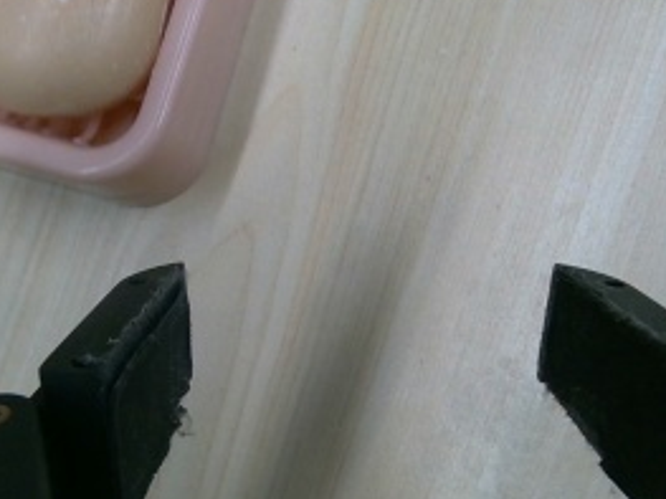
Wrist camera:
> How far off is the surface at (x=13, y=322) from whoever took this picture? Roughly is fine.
6 inches
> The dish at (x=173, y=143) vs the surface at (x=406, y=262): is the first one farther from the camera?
no
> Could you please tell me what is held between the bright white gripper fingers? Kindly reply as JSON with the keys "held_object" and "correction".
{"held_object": null, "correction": "The gripper fingers are black, not bright white, and nothing is held between them."}
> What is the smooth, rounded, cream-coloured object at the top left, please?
A bar of soap
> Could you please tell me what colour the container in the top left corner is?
The container is pink.
